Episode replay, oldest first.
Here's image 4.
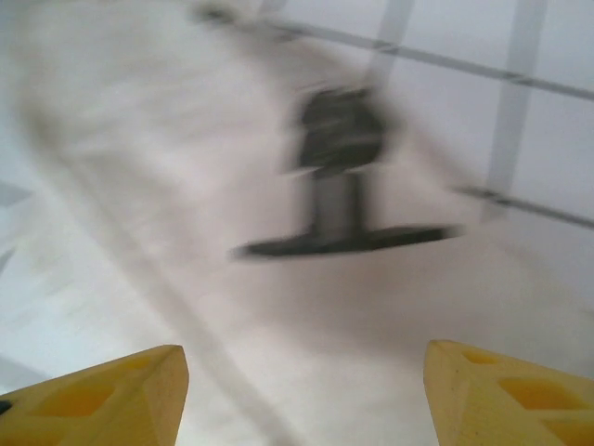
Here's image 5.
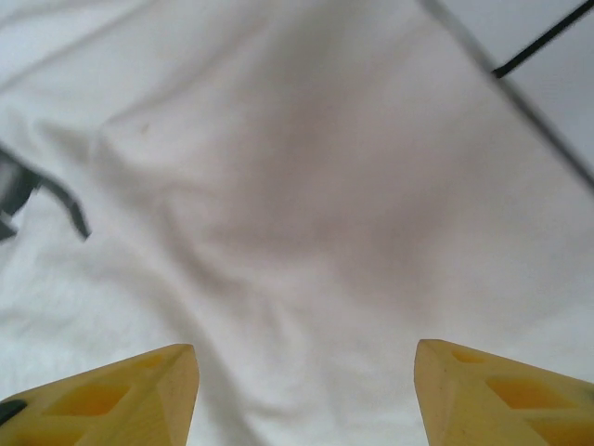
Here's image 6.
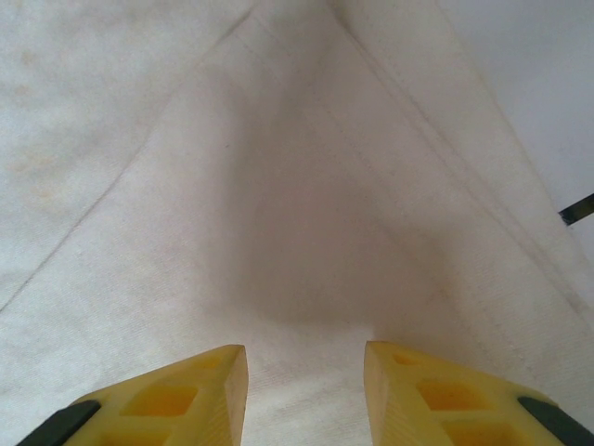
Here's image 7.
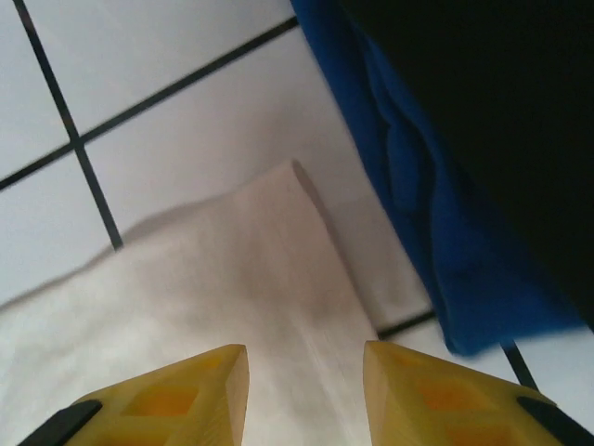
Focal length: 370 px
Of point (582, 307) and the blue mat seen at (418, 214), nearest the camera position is point (582, 307).
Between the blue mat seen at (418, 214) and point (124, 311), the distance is 4 inches.
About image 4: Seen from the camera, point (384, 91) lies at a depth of 11 inches.
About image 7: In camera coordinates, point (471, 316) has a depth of 4 inches.
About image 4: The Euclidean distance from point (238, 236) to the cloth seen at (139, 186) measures 3 inches.
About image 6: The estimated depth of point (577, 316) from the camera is 3 inches.
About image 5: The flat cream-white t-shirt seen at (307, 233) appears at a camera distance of 6 inches.
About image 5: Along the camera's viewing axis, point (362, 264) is 6 inches out.
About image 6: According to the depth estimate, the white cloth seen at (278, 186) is 4 inches from the camera.
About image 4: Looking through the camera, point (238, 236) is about 9 inches away.
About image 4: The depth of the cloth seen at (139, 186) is 10 inches.
